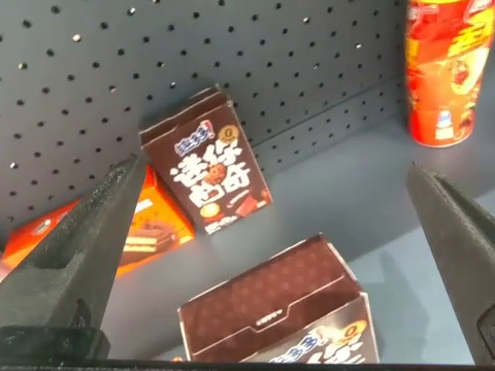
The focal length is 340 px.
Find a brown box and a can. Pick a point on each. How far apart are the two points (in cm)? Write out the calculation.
Brown box: pixel (197, 147), depth: about 32.9 cm
Can: pixel (451, 25), depth: about 29.2 cm
Difference in the image plane: about 24.7 cm
Depth difference = 32.9 - 29.2 = 3.7 cm
Total distance = sqrt(difference in the image plane^2 + depth difference^2) = sqrt(24.7^2 + 3.7^2) = 25.0 cm
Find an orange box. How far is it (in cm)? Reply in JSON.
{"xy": [160, 228], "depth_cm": 37.8}
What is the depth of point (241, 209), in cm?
40.1
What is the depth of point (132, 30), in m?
0.293
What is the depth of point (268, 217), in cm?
40.1
